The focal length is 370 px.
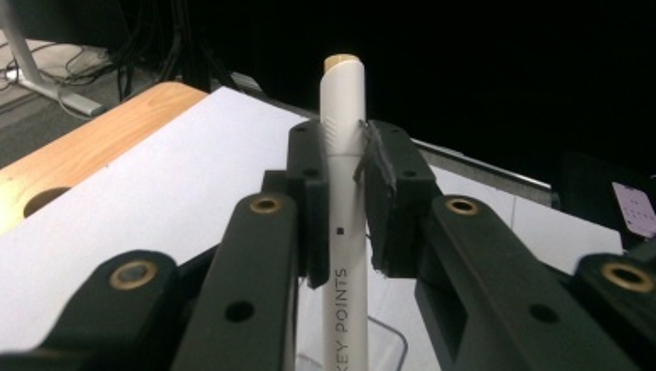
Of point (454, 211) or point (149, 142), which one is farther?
point (149, 142)

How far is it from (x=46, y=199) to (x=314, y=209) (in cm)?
38.2

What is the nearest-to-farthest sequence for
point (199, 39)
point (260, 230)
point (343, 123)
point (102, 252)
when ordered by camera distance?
1. point (260, 230)
2. point (343, 123)
3. point (102, 252)
4. point (199, 39)

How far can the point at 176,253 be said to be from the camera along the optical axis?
0.992 ft

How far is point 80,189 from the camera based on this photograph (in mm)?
335

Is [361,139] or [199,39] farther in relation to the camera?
[199,39]

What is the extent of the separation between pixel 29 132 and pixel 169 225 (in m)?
1.344

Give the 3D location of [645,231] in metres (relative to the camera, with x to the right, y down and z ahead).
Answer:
(0.640, 0.094, 0.749)

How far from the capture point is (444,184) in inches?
16.38

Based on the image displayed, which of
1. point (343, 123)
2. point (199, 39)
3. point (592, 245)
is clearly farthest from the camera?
point (199, 39)

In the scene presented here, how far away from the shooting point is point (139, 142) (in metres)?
0.427

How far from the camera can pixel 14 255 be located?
0.913ft

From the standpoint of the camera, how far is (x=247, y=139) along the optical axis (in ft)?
1.399

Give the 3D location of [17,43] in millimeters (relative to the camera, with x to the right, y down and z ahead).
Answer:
(-1143, -525, 1312)

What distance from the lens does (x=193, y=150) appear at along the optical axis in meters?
0.398

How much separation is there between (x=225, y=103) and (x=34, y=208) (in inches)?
9.28

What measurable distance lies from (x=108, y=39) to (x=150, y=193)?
1.510 meters

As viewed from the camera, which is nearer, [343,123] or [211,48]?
[343,123]

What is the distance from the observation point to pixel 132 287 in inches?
2.15

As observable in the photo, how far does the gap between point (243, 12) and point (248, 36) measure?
7.3cm

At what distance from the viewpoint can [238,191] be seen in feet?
1.195

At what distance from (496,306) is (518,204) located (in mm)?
405

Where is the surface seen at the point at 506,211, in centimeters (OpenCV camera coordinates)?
(19.4, 2.8, 40.1)
